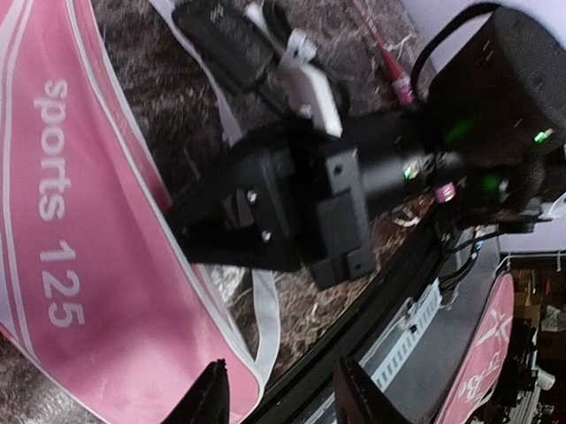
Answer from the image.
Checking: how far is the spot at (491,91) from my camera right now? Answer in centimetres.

8.6 centimeters

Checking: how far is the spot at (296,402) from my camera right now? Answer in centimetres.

21.7 centimeters

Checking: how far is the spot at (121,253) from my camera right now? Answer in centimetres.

13.7 centimeters

